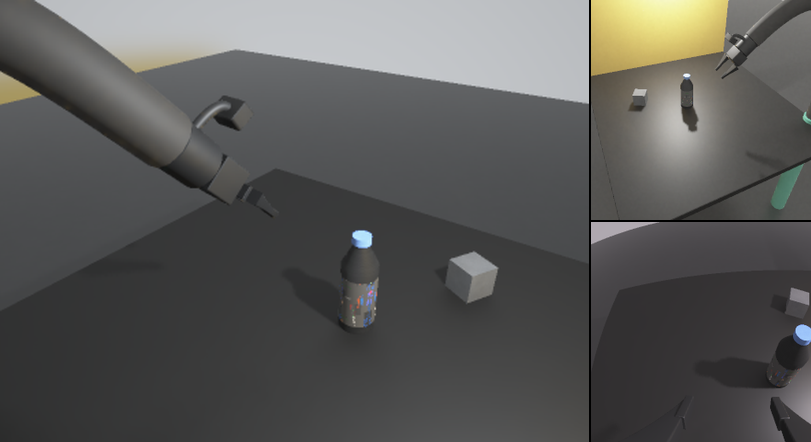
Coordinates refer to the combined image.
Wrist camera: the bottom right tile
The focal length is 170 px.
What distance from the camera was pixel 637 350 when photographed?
17.94 inches

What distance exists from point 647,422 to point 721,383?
19.7 centimetres

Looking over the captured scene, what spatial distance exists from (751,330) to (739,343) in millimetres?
53

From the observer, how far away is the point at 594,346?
148.4 cm

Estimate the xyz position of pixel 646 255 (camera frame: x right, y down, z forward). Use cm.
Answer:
(-93.3, -121.8, 247.2)

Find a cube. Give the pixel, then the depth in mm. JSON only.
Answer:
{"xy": [797, 303], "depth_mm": 407}

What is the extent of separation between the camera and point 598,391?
0.395 metres

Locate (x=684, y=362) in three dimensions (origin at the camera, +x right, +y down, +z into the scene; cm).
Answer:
(-4.2, 7.4, 41.3)

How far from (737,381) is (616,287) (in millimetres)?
2202

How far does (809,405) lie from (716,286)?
0.465 m

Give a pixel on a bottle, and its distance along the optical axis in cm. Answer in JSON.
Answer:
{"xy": [790, 357], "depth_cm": 23.8}

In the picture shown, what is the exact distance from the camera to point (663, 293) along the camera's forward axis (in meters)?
0.589

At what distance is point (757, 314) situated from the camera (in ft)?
1.543

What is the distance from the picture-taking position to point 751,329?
44.1cm

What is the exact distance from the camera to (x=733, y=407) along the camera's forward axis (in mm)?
329

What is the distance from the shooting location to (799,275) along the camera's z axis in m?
0.568
